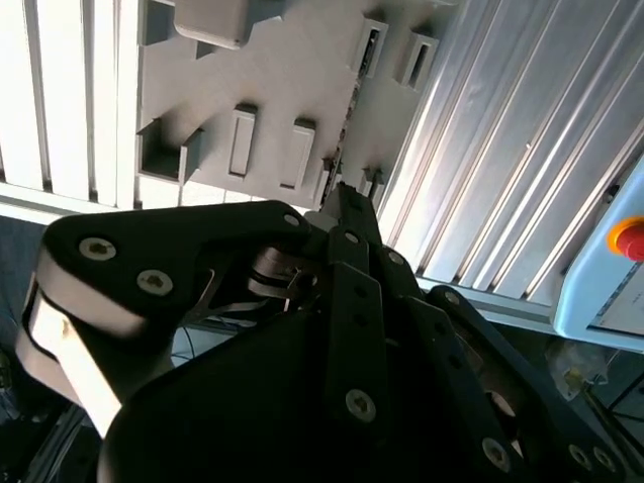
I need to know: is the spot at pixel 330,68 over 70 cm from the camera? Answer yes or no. no
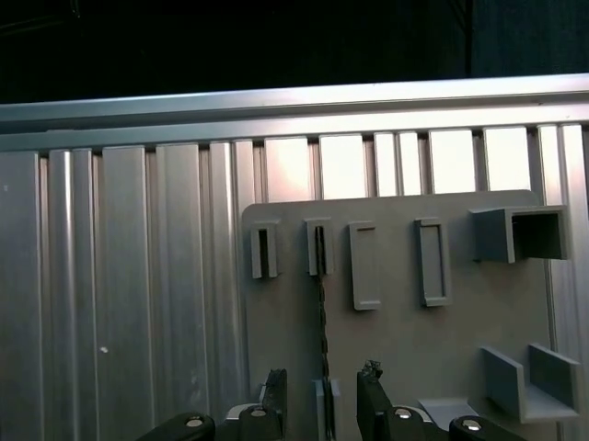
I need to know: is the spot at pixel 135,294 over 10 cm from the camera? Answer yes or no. yes
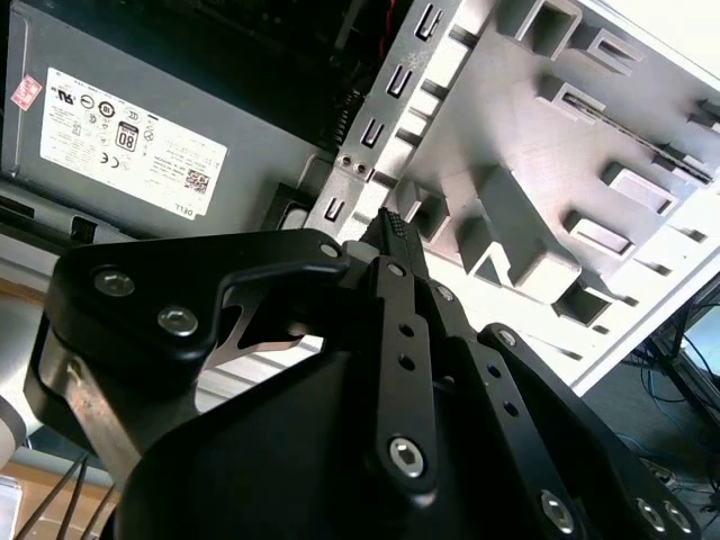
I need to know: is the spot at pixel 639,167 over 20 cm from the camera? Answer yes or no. yes
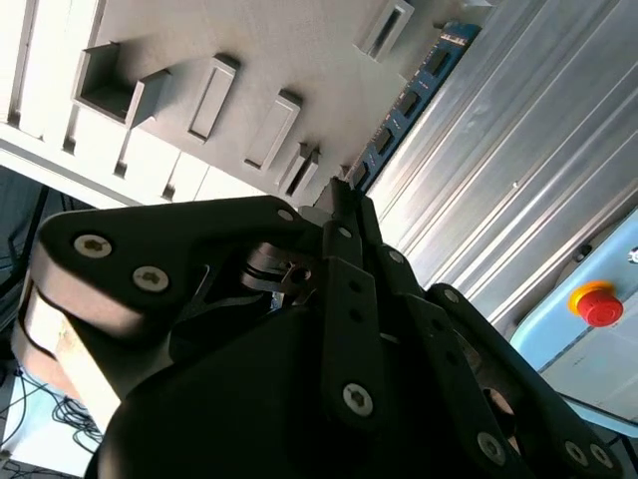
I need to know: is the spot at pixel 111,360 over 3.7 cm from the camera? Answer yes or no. yes
